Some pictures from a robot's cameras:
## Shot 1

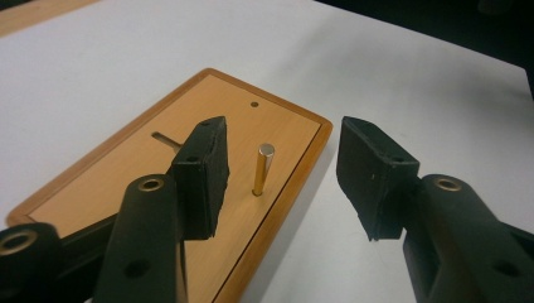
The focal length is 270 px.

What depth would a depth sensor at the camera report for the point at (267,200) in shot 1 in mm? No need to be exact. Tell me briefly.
Somewhere near 173 mm.
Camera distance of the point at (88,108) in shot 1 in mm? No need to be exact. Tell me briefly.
220 mm or so.
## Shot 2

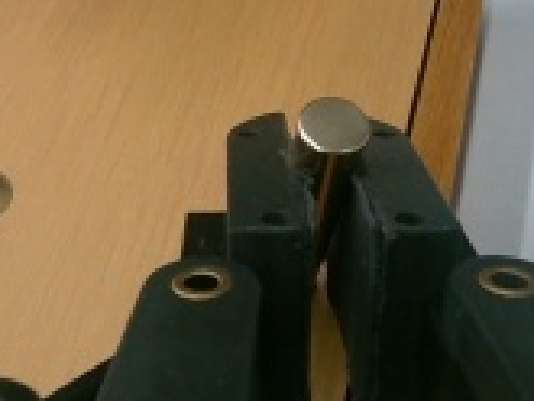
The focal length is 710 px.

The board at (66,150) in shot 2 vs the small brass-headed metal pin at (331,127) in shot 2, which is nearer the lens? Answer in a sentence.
The small brass-headed metal pin is closest.
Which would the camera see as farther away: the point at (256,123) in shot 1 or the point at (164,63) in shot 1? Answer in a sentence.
The point at (164,63) in shot 1, it's more distant.
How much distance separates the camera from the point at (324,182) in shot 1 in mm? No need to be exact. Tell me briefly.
Close to 204 mm.
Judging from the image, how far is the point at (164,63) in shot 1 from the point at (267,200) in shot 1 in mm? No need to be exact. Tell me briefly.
About 183 mm, straight-line.
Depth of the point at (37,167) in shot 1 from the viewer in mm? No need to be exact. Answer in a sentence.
It's 181 mm away.
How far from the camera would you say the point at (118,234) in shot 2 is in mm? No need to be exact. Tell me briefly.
Somewhere near 117 mm.
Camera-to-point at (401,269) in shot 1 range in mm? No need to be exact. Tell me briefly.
About 169 mm from the camera.
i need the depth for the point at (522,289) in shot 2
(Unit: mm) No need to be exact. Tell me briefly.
Looks like 72 mm.
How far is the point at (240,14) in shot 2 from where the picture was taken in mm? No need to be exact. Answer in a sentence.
Its depth is about 146 mm.
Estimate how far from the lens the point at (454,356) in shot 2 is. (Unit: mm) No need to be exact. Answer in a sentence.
The point at (454,356) in shot 2 sits about 73 mm away.
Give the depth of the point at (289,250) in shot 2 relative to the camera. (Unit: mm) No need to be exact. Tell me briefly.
Somewhere near 81 mm.
